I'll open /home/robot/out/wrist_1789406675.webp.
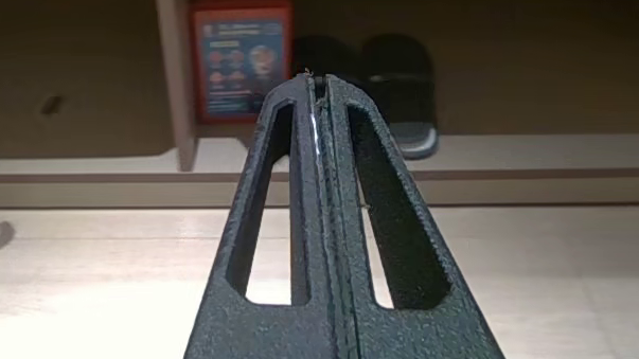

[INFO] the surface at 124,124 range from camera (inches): 40.4
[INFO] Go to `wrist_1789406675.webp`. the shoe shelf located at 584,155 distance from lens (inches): 40.2
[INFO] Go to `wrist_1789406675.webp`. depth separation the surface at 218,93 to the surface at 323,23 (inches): 9.5
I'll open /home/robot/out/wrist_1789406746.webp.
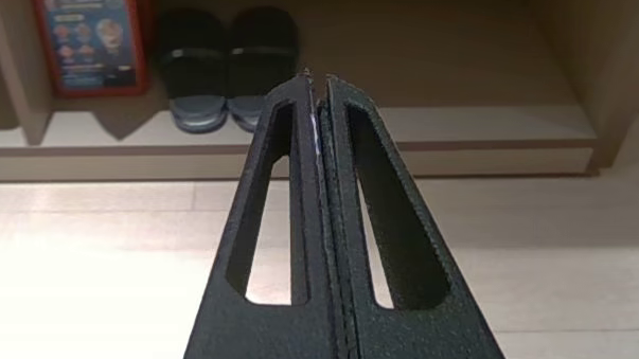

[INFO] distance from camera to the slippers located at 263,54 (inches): 41.0
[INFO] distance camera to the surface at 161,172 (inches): 39.0
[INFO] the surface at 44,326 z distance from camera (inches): 33.0
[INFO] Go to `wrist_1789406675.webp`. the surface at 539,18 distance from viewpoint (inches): 50.0
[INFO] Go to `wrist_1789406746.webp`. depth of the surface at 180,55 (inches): 40.4
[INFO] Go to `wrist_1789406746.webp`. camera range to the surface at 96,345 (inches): 32.6
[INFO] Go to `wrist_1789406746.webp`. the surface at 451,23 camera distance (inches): 46.4
